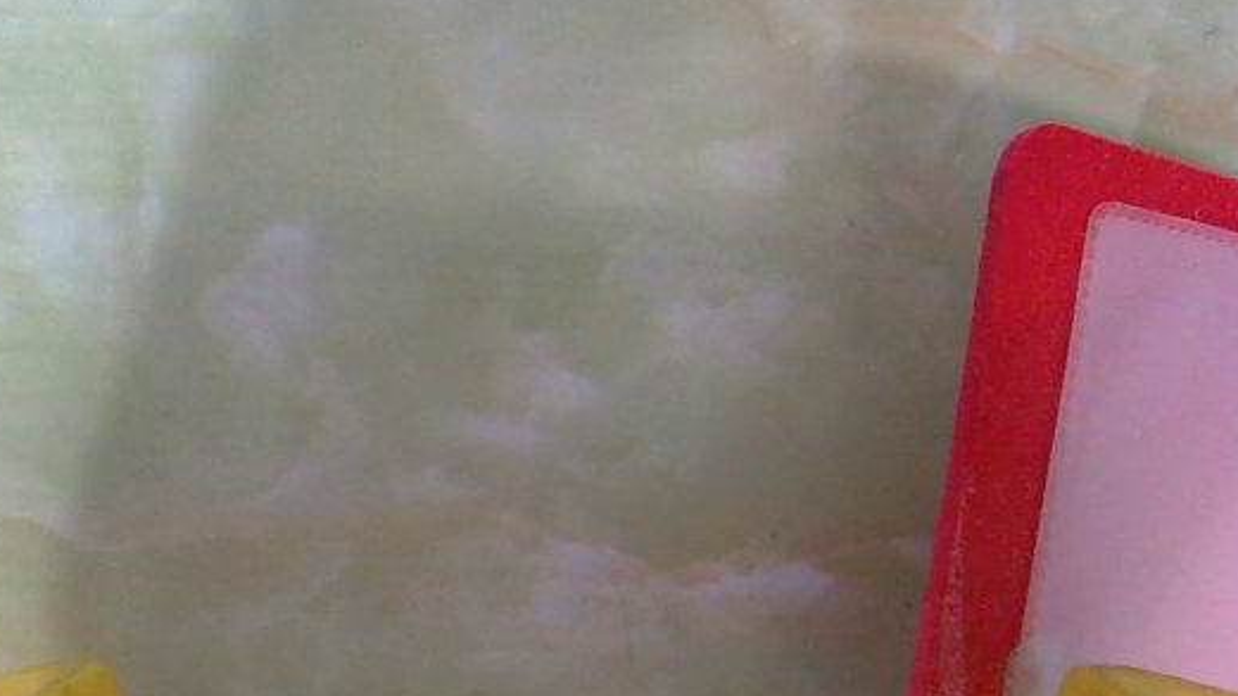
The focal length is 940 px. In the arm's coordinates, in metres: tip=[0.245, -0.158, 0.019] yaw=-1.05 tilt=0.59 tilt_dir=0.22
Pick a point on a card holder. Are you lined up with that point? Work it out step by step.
Card holder: at (977, 507)
Spot straight below the gripper: (569, 635)
Error right in the picture: about 0.047 m
Error up in the picture: about 0.013 m
Picture right, in the arm's axes = (cos(yaw), sin(yaw)) = (cos(-1.05), sin(-1.05)) = (0.498, -0.867)
Picture up, in the arm's axes = (-sin(yaw), cos(yaw)) = (0.867, 0.498)
Move = error right * picture right + error up * picture up = 0.047 * (0.498, -0.867) + 0.013 * (0.867, 0.498) = (0.035, -0.034) m
Goal = tip + move = (0.245, -0.158) + (0.035, -0.034) = (0.280, -0.192) m
Distance to move = sqrt(0.035^2 + (-0.034)^2) = 0.049 m
Lined up (within 0.02 m)? 0.049 >= 0.02, so no
